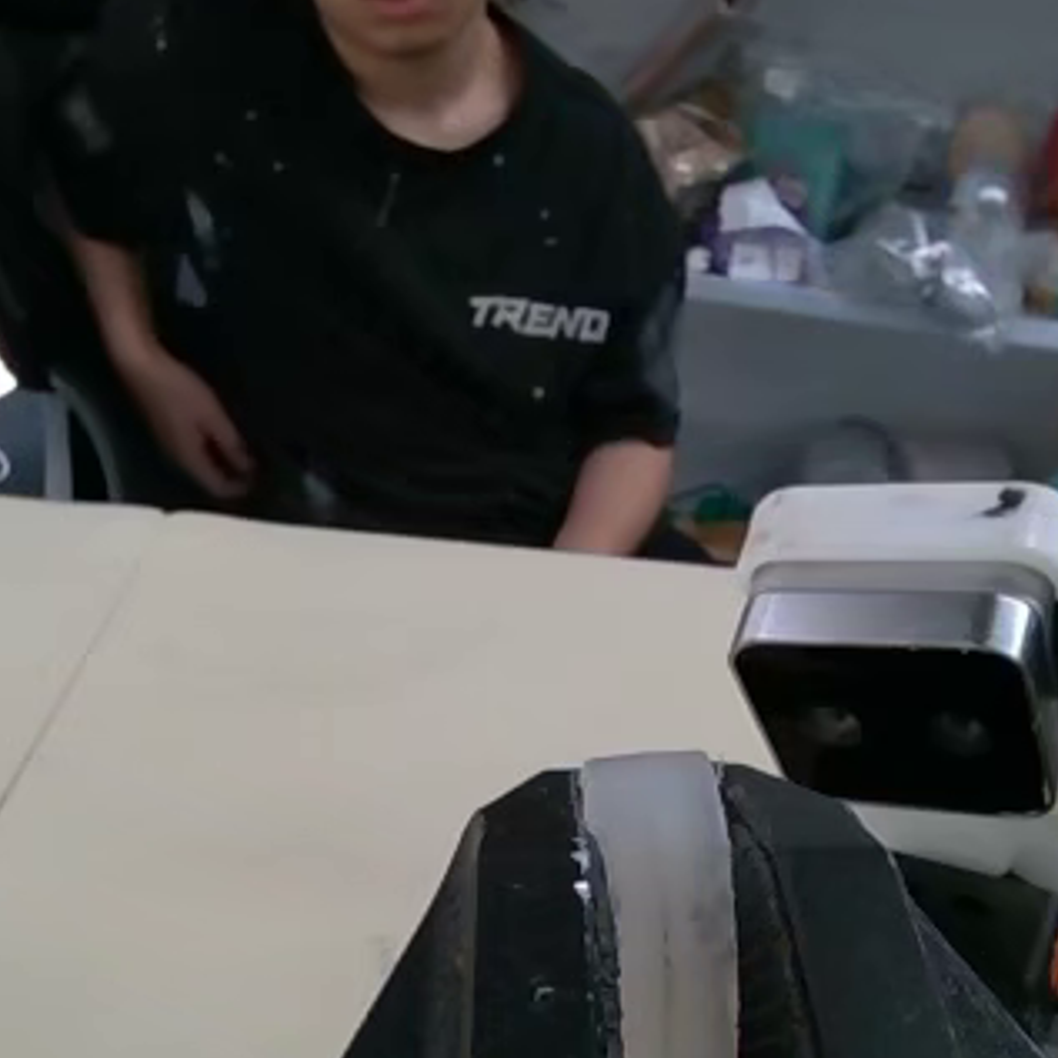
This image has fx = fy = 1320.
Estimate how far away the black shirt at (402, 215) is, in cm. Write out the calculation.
Real size: about 37.0 cm
Edge pixels: (205, 374), (579, 73)
Size in the image = sqrt((579 - 205)^2 + (374 - 73)^2) = 480 px
Distance from the camera = focal length * real size / size in the image = 1320 * 37.0 / 480 = 101.8 cm
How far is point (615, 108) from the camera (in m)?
1.016
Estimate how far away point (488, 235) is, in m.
0.971
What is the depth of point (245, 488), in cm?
106.9
